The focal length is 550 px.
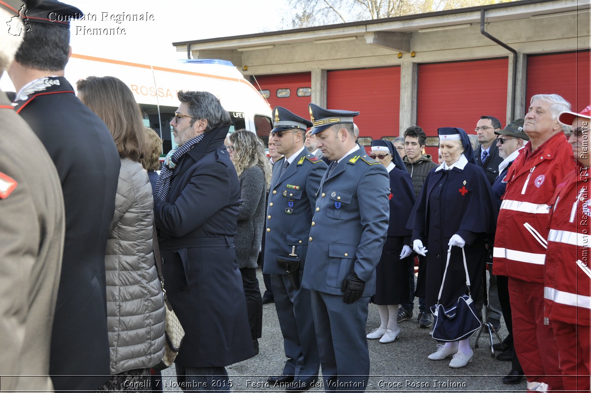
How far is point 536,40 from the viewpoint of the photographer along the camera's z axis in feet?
38.2

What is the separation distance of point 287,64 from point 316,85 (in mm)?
1143

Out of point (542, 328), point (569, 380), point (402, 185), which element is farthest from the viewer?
point (402, 185)

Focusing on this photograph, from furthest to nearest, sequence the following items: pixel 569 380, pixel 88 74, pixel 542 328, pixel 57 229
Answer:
pixel 88 74 → pixel 542 328 → pixel 569 380 → pixel 57 229

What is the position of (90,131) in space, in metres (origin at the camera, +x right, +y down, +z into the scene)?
(-0.70, -0.22, 1.85)

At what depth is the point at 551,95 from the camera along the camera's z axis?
13.1ft

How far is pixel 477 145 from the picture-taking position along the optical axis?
25.6 ft

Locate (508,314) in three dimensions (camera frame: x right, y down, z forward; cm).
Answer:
(185, 103, 475)

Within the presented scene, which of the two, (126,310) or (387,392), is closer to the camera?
(126,310)

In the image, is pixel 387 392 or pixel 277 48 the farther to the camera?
pixel 277 48

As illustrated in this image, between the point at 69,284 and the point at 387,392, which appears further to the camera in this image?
the point at 387,392

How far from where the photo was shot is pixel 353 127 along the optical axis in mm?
4016

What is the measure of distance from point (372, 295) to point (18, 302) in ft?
9.07

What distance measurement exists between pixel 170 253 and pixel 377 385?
221cm

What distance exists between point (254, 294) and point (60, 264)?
377 centimetres

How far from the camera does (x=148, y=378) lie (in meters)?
2.51

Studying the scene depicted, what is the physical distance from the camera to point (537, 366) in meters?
3.84

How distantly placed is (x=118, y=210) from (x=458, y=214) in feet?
10.9

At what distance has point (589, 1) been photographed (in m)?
9.52

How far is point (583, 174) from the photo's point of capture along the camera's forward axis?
9.79 ft

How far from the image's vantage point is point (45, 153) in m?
1.24

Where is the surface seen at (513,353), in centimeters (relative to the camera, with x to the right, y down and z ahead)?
(180, 130, 452)

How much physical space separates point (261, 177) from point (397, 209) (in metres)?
1.48
